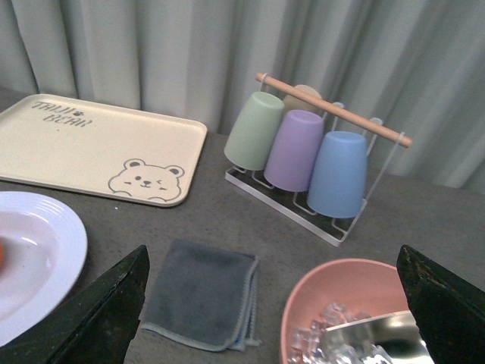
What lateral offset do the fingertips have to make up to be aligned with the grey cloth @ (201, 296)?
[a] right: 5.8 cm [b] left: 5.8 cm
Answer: [b]
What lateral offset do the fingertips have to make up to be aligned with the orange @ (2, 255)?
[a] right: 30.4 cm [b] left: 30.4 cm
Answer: [b]
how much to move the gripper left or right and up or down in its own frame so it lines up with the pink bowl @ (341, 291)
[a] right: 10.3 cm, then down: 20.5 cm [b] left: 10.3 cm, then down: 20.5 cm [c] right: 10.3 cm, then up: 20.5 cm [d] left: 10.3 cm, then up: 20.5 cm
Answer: [a]
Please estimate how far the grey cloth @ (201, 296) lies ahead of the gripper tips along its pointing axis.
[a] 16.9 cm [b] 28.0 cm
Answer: [a]
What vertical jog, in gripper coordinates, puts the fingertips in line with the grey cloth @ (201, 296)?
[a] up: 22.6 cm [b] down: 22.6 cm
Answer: [b]
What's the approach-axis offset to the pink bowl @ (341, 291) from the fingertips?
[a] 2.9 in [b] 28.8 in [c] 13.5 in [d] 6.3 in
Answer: [d]
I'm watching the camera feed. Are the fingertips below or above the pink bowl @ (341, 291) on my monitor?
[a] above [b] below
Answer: [a]
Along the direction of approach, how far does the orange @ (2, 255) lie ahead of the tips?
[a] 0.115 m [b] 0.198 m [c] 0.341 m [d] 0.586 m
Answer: [b]
